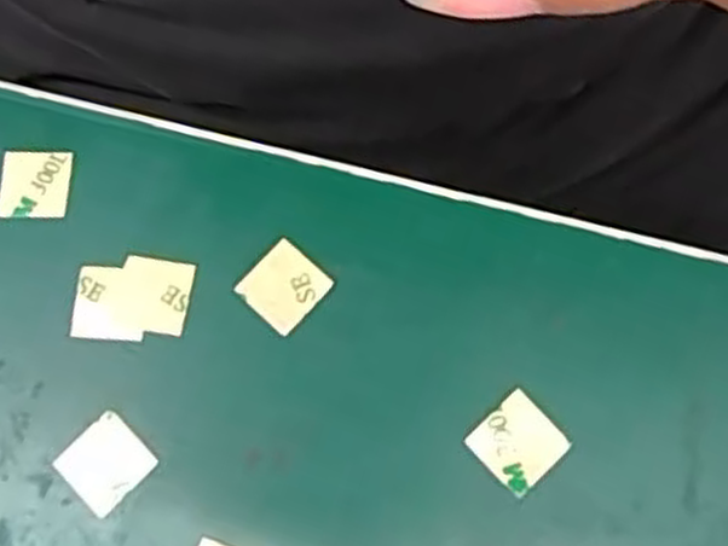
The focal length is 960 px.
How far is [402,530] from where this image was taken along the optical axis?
19.7 cm

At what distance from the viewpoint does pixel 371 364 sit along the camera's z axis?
204mm

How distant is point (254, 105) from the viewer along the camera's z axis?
9.78 inches

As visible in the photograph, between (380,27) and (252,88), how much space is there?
0.042m

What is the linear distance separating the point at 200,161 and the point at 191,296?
0.031 m

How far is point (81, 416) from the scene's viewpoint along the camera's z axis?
0.203m

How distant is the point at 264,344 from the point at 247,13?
76mm

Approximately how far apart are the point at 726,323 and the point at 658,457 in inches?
1.24

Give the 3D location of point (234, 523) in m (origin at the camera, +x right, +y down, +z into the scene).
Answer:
(-0.026, 0.049, 0.197)

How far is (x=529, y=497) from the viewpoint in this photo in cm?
19.8

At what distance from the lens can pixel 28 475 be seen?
20.0cm

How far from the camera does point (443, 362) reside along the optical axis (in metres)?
0.204

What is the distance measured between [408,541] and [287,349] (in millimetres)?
45

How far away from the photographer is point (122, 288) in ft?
0.683

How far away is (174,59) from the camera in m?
0.235

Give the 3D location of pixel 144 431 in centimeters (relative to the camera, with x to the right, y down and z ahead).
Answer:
(-4.5, 3.2, 20.1)

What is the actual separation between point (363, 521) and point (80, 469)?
0.190 feet

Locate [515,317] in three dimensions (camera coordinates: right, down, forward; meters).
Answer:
(0.032, 0.009, 0.205)
